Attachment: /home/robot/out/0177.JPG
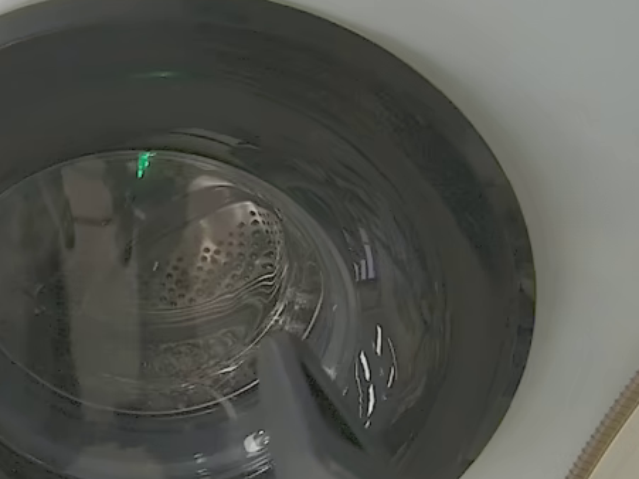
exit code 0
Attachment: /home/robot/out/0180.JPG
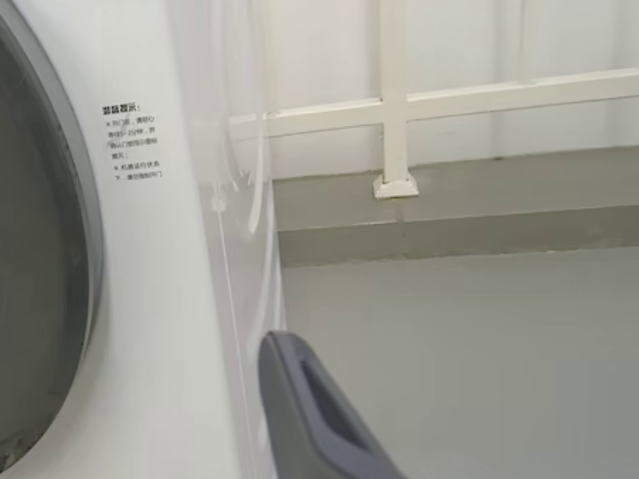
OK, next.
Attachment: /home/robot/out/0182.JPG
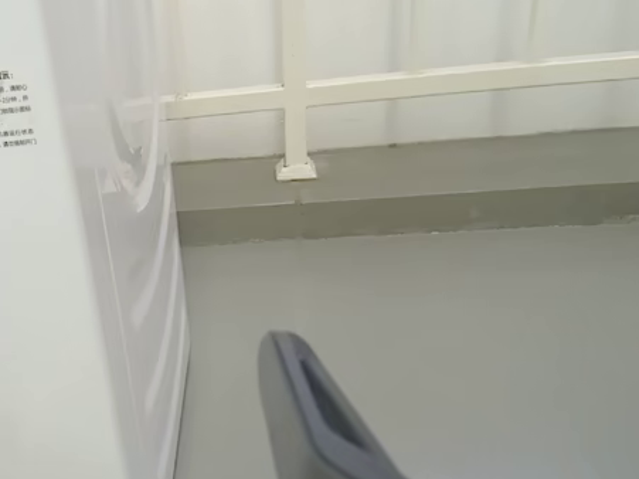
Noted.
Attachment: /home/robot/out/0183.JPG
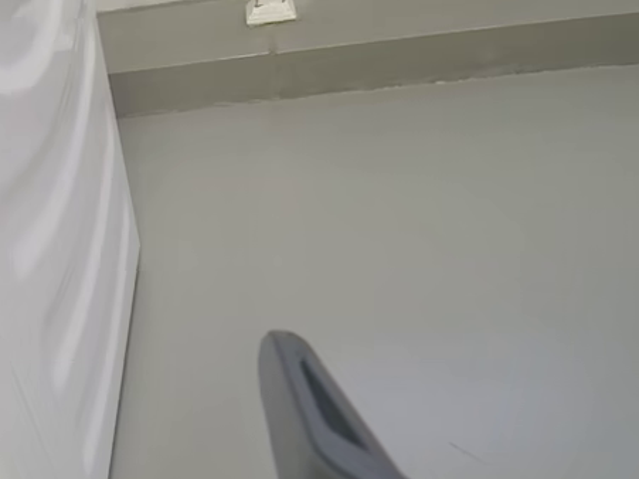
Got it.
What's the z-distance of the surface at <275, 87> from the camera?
973 millimeters

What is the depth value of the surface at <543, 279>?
697 millimeters

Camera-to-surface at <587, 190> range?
805 millimeters

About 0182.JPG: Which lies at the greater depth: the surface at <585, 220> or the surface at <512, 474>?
The surface at <585, 220>

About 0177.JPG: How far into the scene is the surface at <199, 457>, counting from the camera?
527 millimeters

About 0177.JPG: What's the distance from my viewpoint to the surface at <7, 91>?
320 millimeters

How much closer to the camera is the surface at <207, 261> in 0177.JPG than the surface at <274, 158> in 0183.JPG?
405 millimeters

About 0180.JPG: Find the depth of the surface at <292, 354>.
96 millimeters

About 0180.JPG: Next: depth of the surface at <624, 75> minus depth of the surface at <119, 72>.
839 millimeters

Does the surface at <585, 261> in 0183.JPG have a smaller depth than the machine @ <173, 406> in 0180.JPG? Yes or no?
No

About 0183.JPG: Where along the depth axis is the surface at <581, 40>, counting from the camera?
998 millimeters

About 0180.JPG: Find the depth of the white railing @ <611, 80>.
1188 millimeters

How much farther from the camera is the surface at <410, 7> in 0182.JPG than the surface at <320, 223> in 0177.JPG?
768 millimeters

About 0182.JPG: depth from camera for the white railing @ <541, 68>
1216 millimeters

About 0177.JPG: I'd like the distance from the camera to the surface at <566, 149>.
434 millimeters

